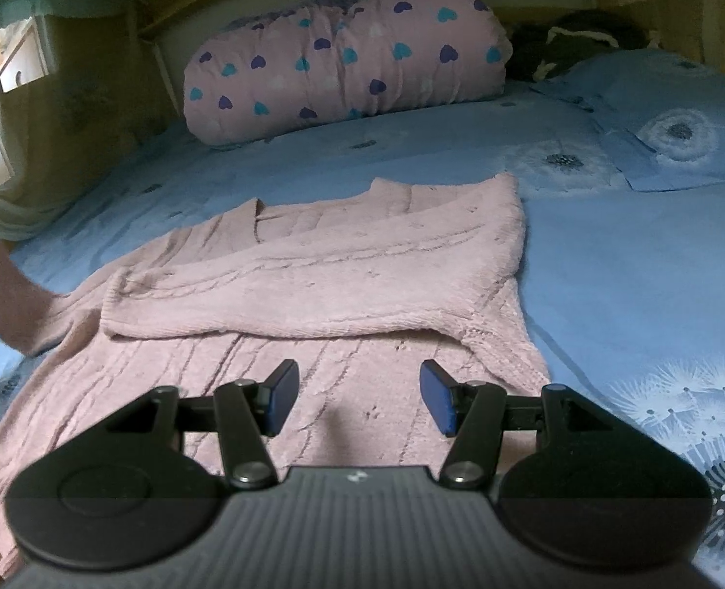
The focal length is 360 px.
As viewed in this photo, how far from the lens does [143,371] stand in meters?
0.25

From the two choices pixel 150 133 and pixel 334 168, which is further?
pixel 150 133

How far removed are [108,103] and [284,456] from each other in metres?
1.58

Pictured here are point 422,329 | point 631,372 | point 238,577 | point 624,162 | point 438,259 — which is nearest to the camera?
point 238,577

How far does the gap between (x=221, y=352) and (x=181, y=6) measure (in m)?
1.62

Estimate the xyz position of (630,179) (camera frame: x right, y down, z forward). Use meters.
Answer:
(0.289, -0.120, 0.297)

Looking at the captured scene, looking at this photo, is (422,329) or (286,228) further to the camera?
(286,228)

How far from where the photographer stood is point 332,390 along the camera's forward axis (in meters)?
0.20

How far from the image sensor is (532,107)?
624 mm

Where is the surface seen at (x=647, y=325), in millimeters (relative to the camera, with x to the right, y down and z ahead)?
(172, 20, 169)

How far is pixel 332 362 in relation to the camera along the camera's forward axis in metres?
0.21

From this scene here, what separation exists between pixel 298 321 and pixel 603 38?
1.19m

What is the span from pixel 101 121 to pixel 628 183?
63.78 inches

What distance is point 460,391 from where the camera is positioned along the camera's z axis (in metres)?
0.10

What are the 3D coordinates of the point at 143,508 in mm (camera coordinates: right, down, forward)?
(-34, 34, 42)

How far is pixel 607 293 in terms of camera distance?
0.20m

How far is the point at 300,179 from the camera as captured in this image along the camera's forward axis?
51.7 centimetres

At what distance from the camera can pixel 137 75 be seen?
3.836 feet

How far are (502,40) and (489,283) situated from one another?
752 mm

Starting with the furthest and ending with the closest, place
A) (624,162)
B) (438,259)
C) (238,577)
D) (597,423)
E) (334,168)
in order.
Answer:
(334,168) → (624,162) → (438,259) → (597,423) → (238,577)

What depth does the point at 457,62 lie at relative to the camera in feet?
2.16

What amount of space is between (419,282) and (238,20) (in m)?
1.23

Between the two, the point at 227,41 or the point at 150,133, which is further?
the point at 150,133
